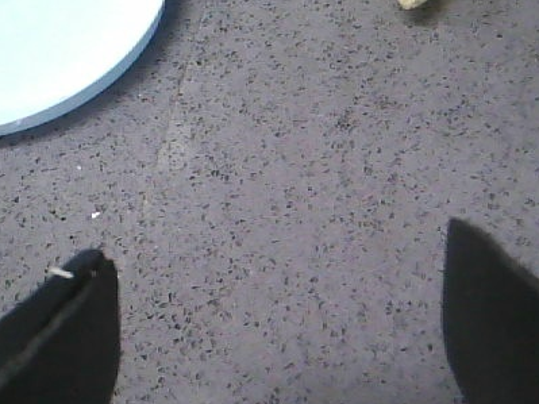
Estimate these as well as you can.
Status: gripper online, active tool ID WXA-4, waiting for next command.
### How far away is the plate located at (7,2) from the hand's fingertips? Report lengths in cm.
Around 31.7 centimetres, I'd say.

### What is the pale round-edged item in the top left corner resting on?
A speckled grey surface

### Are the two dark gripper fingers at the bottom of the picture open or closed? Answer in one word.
Open

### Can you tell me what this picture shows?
Two dark, blurry gripper fingers are over a speckled grey surface, with part of a pale round plate-like item at the top left and a small yellowish object at the top edge.

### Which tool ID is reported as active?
WXA-4

